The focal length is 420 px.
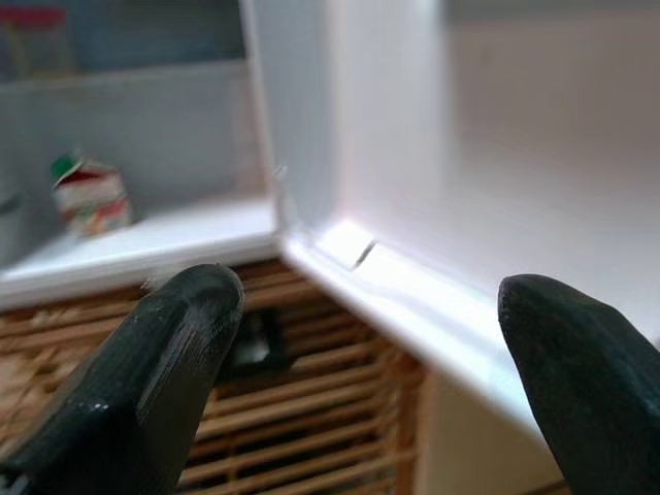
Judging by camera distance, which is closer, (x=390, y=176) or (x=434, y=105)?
(x=434, y=105)

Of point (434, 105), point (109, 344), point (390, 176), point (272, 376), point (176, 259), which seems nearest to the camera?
point (109, 344)

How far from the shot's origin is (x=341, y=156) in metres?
0.37

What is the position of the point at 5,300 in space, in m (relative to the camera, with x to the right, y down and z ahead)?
(-0.355, 0.061, 0.451)

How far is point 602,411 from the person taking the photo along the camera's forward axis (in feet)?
0.21

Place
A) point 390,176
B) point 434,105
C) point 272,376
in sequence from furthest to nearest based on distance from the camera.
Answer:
1. point 272,376
2. point 390,176
3. point 434,105

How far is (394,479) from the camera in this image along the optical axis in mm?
794

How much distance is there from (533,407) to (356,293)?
0.22m

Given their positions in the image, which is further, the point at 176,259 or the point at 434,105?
the point at 176,259

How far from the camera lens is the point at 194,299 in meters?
0.08

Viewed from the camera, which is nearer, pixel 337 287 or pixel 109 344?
pixel 109 344

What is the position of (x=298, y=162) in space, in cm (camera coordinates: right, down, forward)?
(-3.0, -7.3, 37.0)

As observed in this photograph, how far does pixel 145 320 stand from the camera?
68mm

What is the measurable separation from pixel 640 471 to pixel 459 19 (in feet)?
0.78

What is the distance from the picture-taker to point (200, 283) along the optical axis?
0.274 feet

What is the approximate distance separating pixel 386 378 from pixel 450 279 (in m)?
0.38

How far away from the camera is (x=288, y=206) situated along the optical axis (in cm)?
37.9

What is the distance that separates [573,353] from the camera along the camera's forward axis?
0.07 metres

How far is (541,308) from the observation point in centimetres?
8.1

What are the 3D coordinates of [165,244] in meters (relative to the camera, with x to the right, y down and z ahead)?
(-0.198, 0.000, 0.495)

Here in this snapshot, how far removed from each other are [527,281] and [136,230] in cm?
53.9

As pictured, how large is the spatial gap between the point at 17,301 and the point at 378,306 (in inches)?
16.30

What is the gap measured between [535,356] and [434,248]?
8.69 inches
